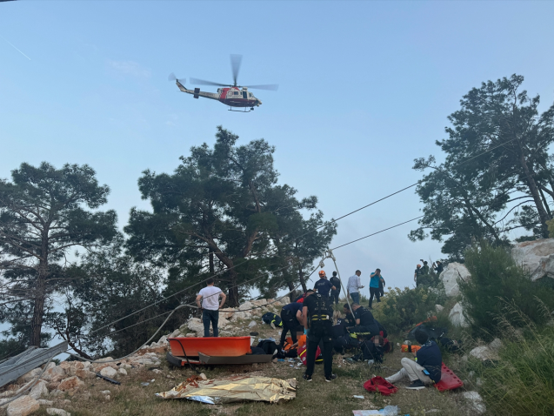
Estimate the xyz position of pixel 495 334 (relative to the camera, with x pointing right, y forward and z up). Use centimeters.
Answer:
(464, 816, -269)

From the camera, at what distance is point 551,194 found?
1861cm

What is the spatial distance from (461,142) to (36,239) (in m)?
22.9

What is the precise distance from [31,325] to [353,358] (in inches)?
633

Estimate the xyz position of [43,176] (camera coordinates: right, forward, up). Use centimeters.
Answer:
(-1207, 1981, 164)

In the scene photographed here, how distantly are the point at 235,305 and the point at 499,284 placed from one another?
13159mm

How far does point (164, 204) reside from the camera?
21.9m

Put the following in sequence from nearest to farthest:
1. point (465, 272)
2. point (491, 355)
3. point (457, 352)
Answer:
1. point (491, 355)
2. point (457, 352)
3. point (465, 272)

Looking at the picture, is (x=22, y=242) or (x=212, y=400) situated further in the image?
(x=22, y=242)

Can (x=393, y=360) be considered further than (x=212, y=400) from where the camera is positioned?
Yes

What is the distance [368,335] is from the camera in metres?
8.56

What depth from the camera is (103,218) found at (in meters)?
20.2

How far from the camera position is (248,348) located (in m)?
7.41

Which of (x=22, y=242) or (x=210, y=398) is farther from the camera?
(x=22, y=242)

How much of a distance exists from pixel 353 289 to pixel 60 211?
50.3 feet

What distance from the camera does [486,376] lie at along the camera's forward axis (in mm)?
5470

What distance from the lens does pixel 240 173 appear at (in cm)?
2444

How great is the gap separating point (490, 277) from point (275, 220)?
13307 millimetres

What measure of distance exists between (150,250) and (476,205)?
17.4 m

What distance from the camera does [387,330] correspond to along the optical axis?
11.3 m

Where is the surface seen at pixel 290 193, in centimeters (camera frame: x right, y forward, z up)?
(94, 2595, 97)

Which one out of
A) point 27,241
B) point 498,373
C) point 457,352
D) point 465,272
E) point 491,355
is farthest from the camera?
point 27,241

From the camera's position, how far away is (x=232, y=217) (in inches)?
912
